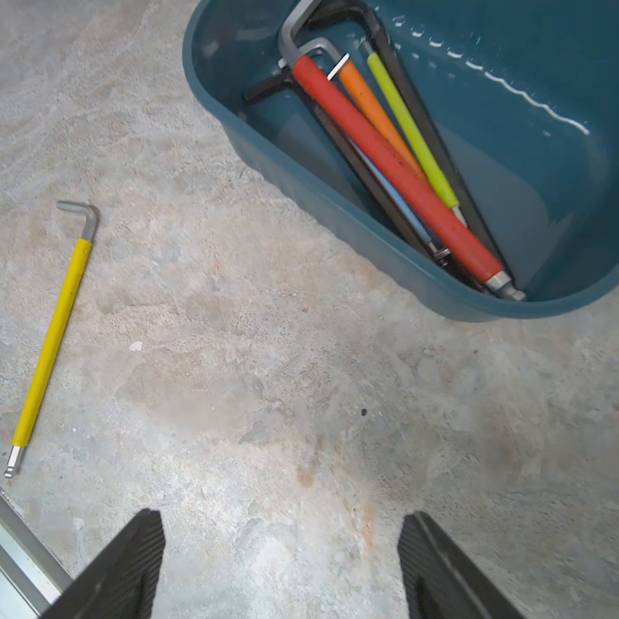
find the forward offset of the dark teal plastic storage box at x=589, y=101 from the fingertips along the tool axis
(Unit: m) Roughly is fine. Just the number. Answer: 0.17
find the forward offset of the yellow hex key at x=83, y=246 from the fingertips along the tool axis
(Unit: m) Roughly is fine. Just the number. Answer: 0.19
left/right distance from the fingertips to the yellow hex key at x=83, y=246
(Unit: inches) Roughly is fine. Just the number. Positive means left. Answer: +6
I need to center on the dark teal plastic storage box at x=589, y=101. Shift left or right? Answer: right
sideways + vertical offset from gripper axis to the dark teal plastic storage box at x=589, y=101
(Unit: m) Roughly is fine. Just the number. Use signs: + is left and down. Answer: -0.17, -0.11
